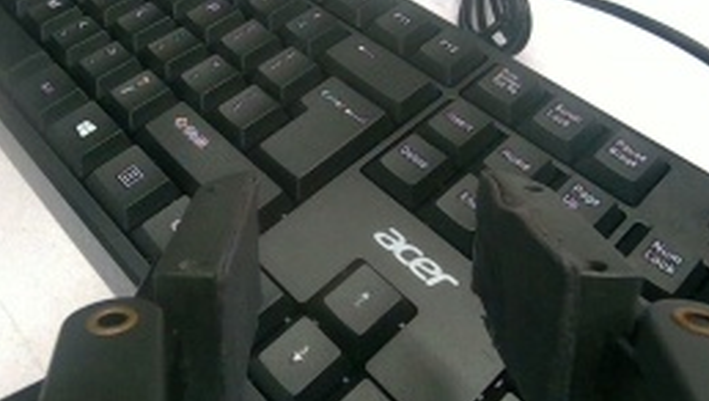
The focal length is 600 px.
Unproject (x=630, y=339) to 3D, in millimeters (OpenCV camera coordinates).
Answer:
(33, 17, 75)

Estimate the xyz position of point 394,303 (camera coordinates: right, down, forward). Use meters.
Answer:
(0.009, 0.023, 0.136)

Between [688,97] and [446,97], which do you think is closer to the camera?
[446,97]

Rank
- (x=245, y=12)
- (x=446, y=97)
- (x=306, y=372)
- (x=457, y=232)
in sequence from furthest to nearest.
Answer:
(x=245, y=12)
(x=446, y=97)
(x=457, y=232)
(x=306, y=372)

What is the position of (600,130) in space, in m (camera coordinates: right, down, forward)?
(0.067, -0.019, 0.167)

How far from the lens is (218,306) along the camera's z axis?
7.3 centimetres

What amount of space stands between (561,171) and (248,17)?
0.112 metres

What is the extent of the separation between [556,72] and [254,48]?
0.107 m

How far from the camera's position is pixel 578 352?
7.5 centimetres

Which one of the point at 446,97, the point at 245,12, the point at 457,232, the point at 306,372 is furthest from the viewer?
the point at 245,12

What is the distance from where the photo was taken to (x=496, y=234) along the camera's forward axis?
9.4 cm

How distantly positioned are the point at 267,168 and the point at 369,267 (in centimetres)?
4.1

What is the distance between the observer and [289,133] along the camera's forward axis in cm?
16.2

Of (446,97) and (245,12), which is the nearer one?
(446,97)

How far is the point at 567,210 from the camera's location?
8.8 cm

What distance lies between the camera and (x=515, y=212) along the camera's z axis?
0.087 metres

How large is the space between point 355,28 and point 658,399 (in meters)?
0.154

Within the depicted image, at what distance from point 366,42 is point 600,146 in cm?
7.4

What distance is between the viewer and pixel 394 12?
0.193 metres

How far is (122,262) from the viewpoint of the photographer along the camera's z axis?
0.482ft

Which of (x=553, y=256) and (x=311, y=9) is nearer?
(x=553, y=256)

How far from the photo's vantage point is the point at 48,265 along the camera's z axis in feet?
0.524

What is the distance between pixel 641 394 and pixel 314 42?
0.142 metres
